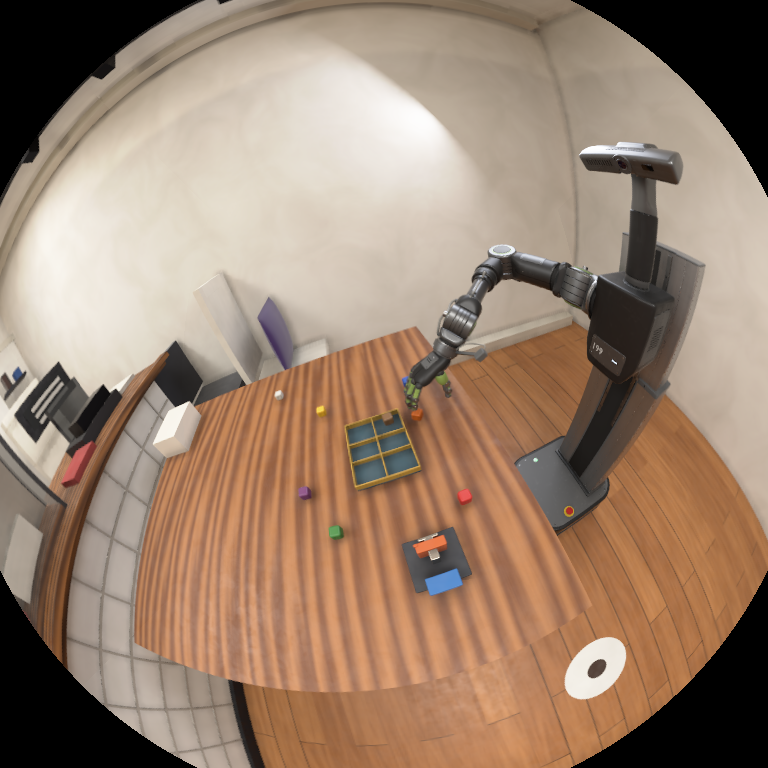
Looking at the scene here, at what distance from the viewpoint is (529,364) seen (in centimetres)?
177.2

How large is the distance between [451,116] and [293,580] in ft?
7.237

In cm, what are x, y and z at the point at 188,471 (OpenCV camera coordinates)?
(-68.8, 30.8, 68.6)

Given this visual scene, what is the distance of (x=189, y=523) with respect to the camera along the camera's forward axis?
525 mm

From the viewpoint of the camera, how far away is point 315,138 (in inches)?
36.37

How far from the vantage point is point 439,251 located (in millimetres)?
1514

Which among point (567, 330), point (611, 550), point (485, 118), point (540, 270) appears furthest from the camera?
point (567, 330)

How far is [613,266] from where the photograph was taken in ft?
4.329

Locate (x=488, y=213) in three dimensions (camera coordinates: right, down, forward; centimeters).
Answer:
(71.4, -116.5, 138.9)

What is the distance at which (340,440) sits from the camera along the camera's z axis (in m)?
0.666

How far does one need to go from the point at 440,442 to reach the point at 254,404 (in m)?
0.690

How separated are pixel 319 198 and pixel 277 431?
127.1cm

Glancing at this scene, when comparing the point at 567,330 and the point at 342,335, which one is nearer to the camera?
the point at 342,335

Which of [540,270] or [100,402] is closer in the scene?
[540,270]

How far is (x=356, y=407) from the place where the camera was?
748 millimetres

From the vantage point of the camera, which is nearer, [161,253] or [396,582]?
[396,582]

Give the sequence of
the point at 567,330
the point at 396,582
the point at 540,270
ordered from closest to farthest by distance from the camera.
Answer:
the point at 396,582
the point at 540,270
the point at 567,330

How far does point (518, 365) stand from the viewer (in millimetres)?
1794

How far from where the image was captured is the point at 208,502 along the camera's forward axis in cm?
57.8

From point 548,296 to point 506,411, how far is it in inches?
49.42

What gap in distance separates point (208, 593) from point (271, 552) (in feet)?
0.746

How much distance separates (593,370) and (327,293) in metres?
1.470

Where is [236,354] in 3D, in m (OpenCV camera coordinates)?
(-0.823, -0.165, 1.269)
